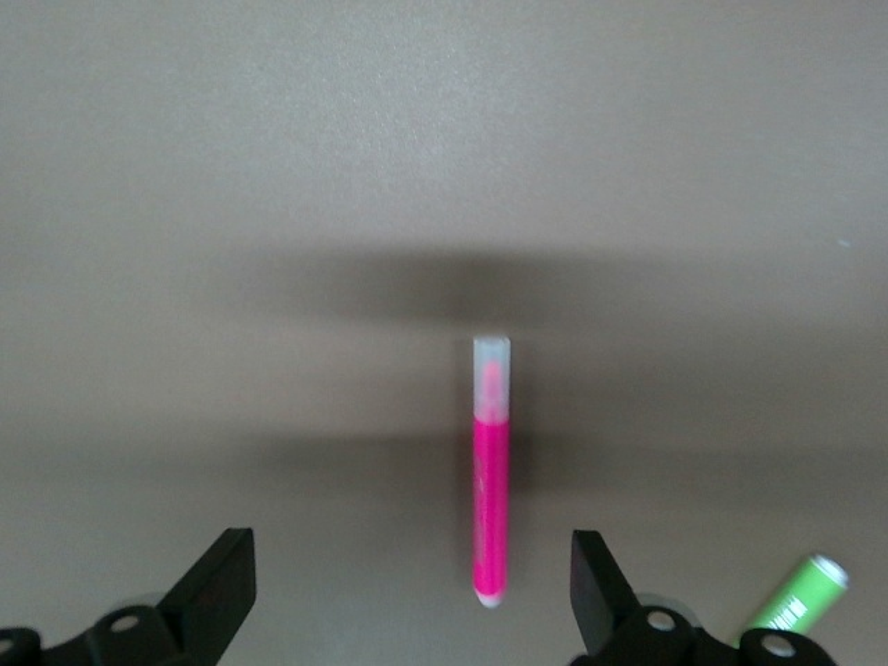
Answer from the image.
tool tip to the pink marker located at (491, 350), in tool frame
In millimeters, please.
=> Your fingertips get to the pink marker if you move the hand 29 millimeters right, 51 millimeters up and 70 millimeters forward.
